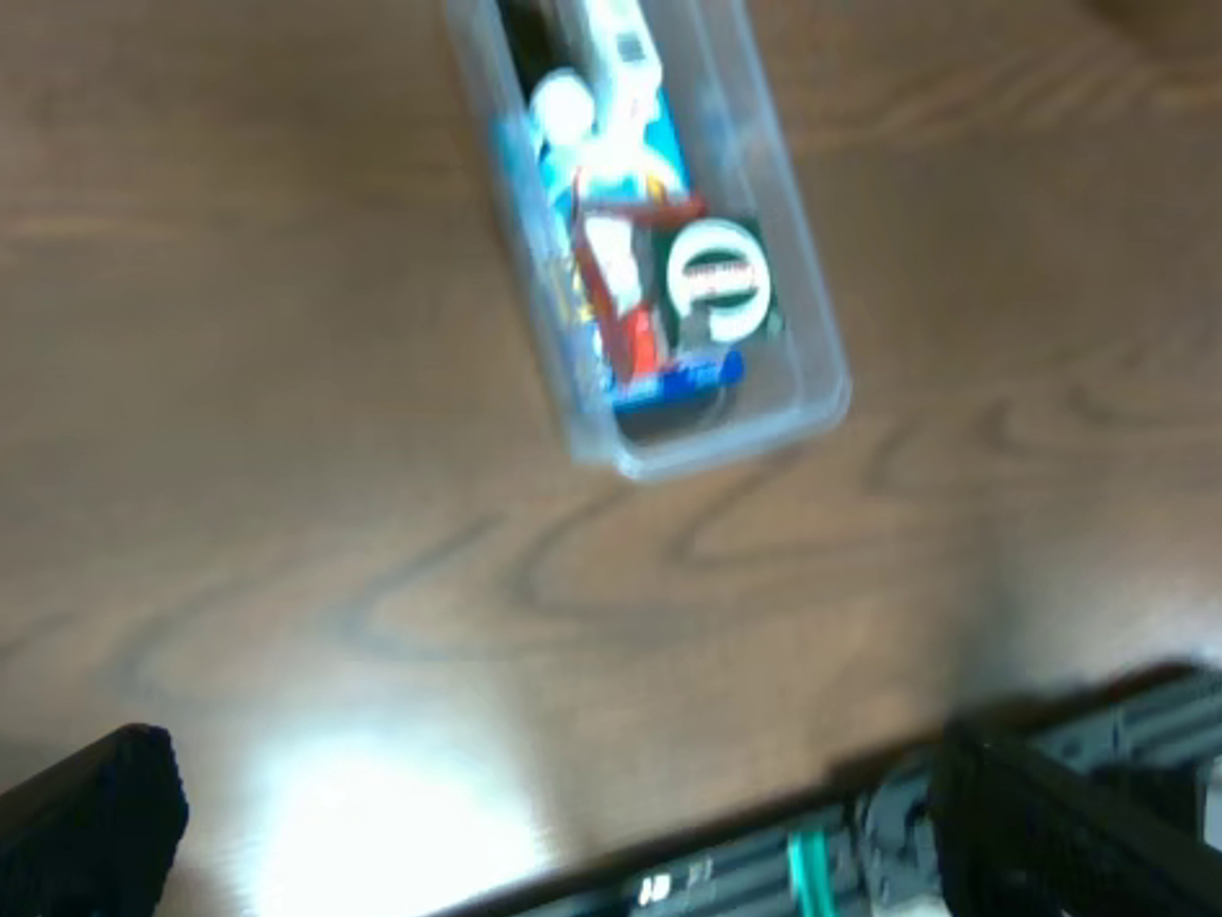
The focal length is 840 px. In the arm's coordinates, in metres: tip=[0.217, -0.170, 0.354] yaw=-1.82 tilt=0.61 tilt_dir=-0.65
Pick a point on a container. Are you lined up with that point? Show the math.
Container: at (698, 414)
Going straight down, the gripper lands at: (355, 593)
Offset right in the picture ≈ 0.186 m
Offset up in the picture ≈ 0.101 m
Picture right, in the arm's axes = (cos(yaw), sin(yaw)) = (cos(-1.82), sin(-1.82)) = (-0.247, -0.969)
Picture up, in the arm's axes = (-sin(yaw), cos(yaw)) = (0.969, -0.247)
Move = offset right × picture right + offset up × picture up = 0.186 × (-0.247, -0.969) + 0.101 × (0.969, -0.247) = (0.052, -0.205) m
New position = tip + move = (0.217, -0.170) + (0.052, -0.205) = (0.269, -0.375) m
Length of the move = √(0.052² + (-0.205)²) = 0.211 m
Lined up (within 0.02 m)? 0.211 ≥ 0.02, so no
